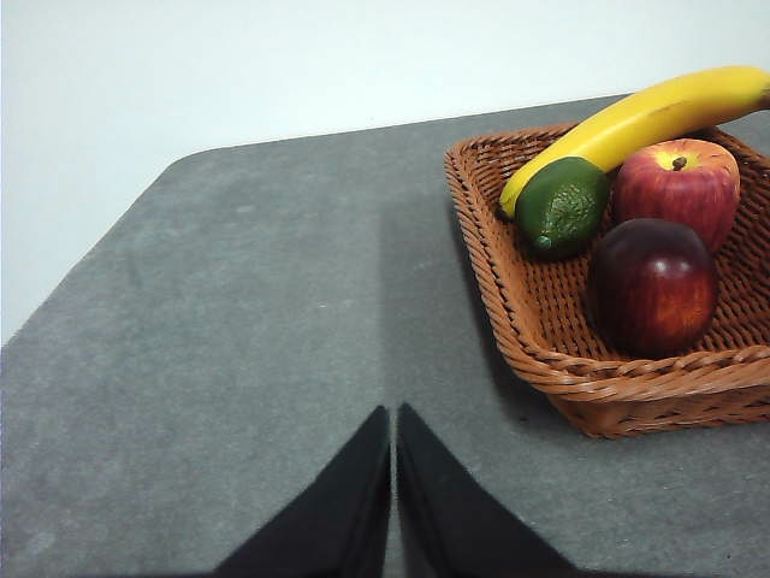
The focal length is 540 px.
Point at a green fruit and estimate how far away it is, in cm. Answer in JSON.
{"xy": [562, 201], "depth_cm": 34.1}
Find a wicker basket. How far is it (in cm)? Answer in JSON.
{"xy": [614, 394], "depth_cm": 20.3}
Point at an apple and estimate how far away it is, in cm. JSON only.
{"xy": [682, 180], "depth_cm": 30.6}
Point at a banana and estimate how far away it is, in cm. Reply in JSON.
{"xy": [710, 96], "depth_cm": 36.2}
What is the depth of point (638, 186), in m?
0.318
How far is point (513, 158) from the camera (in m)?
0.445
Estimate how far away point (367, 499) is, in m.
0.087
